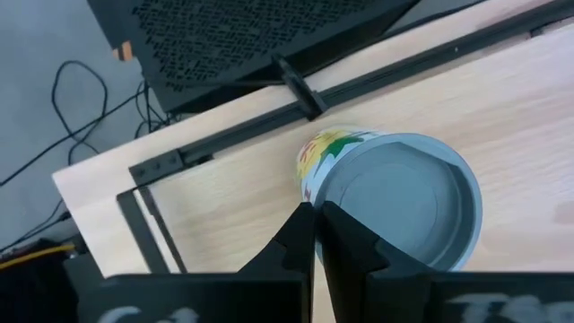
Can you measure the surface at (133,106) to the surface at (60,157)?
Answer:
Just about 399 mm.
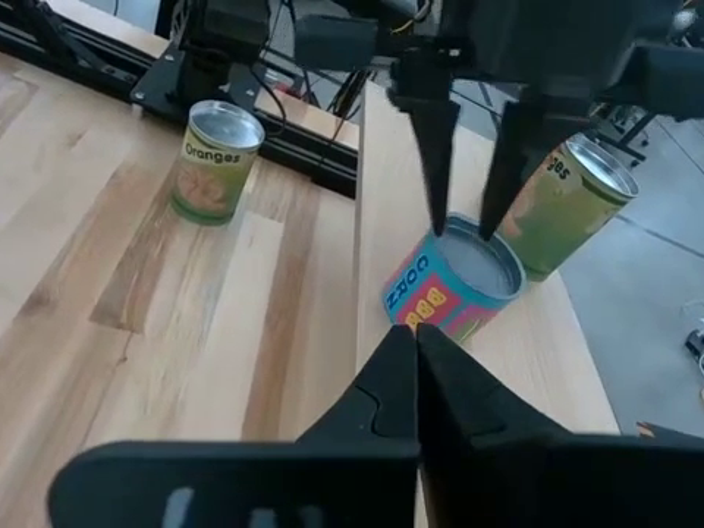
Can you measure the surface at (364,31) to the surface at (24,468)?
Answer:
Just about 310 mm.
